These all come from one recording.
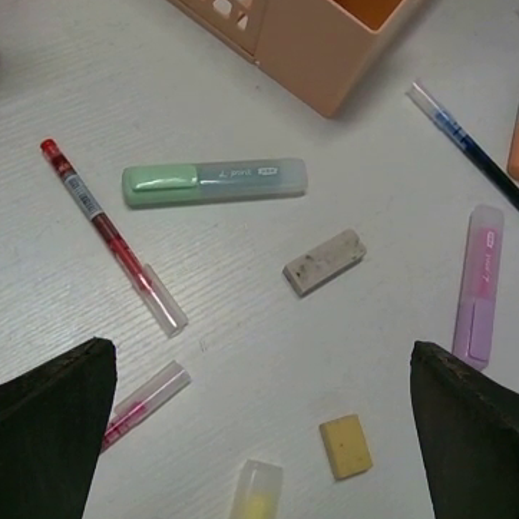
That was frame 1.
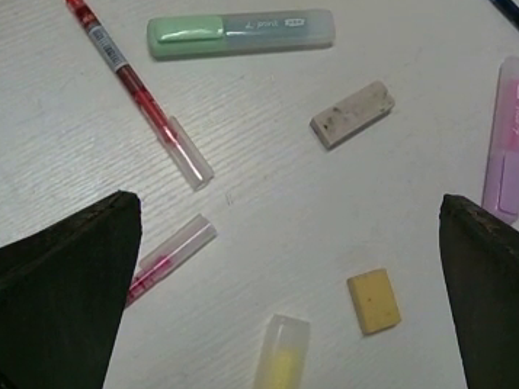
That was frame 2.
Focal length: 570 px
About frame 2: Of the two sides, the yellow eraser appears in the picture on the right.
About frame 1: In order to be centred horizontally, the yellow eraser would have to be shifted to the left.
